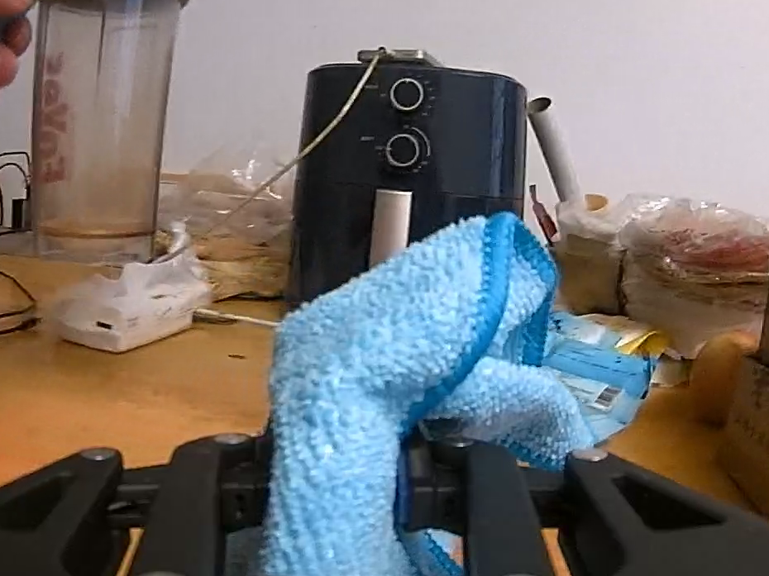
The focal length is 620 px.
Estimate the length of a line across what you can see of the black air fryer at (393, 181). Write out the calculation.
Physical size ≈ 24.4 cm
Edges: (297, 174), (522, 192)
Size in the image = √((522 - 297)² + (192 - 174)²) = 226 px
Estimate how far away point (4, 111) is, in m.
1.188
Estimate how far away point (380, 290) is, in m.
0.106
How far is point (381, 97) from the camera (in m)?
0.604
